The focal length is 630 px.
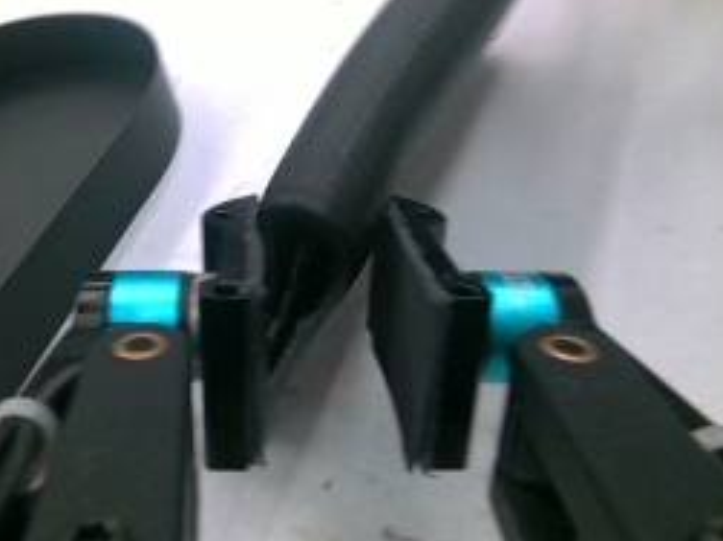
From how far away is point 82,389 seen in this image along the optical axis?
6.1 centimetres

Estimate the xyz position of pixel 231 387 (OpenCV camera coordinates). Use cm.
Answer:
(-1.7, 1.5, 8.2)

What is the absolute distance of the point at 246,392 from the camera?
0.08 meters

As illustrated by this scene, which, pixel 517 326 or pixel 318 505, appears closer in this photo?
pixel 517 326

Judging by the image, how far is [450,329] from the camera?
8.2 centimetres

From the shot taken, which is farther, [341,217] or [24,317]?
[24,317]

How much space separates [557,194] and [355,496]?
113mm

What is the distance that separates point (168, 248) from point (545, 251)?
118 mm

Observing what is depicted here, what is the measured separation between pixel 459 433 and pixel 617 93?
18.4 cm

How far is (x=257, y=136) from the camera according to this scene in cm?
24.2

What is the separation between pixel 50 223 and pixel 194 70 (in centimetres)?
13.5

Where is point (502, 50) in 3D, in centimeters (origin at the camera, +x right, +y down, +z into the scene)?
(5.6, -8.9, 26.1)

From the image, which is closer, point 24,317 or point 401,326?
point 401,326

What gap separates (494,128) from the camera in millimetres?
229

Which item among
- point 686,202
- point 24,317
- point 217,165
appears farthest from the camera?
point 217,165

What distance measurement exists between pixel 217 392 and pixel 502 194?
0.14 m

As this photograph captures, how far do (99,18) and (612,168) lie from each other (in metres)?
0.22

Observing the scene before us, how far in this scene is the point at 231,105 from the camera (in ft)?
0.85

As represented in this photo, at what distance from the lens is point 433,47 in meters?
0.12

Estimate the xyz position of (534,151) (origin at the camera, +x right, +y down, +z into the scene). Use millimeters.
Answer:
(56, -40, 218)

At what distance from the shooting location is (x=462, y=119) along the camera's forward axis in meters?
0.23

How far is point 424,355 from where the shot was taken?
3.40 inches

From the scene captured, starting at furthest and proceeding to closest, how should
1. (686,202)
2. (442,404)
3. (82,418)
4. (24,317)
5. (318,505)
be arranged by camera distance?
(686,202) > (24,317) > (318,505) > (442,404) > (82,418)
